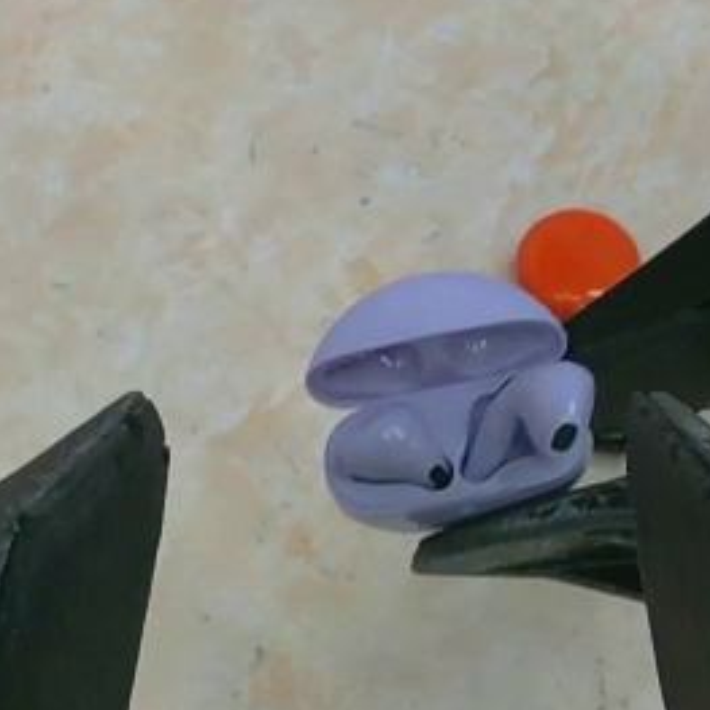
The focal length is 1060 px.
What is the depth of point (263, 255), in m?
0.442
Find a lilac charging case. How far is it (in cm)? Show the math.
Position in the image: (427, 344)
Endpoints: (413, 276), (473, 514)
Size in pixels = sqrt((473 - 413)^2 + (514 - 276)^2) = 245 px
Real size ≈ 4.4 cm
Distance = focal length * real size / size in pixels = 1060 * 4.4 / 245 = 19.0 cm
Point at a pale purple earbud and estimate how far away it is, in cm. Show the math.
Position in the image: (535, 417)
Endpoints: (471, 437), (591, 394)
Size in pixels = sqrt((591 - 471)^2 + (437 - 394)^2) = 127 px
Real size ≈ 2.2 cm
Distance = focal length * real size / size in pixels = 1060 * 2.2 / 127 = 18.4 cm
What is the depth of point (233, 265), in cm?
44.0
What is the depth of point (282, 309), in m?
0.428
